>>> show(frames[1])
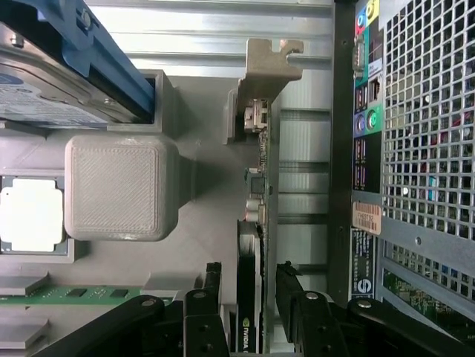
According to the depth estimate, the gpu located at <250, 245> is 14.6cm from the camera.
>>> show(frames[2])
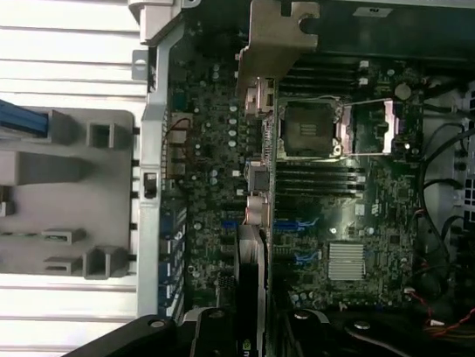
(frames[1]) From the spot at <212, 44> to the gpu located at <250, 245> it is 15.8cm.
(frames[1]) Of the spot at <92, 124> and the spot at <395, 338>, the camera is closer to the spot at <395, 338>.
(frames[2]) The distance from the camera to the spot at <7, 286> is 42.7cm.
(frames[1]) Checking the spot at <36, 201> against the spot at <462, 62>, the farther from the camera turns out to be the spot at <36, 201>.
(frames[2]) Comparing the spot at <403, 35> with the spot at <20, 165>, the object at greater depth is the spot at <403, 35>.
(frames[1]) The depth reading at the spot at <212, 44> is 22.1cm.
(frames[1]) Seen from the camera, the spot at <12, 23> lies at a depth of 6.9cm.
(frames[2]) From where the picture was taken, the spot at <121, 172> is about 42.6cm away.
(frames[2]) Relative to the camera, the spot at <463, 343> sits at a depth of 34.4cm.
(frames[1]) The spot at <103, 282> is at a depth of 21.7cm.
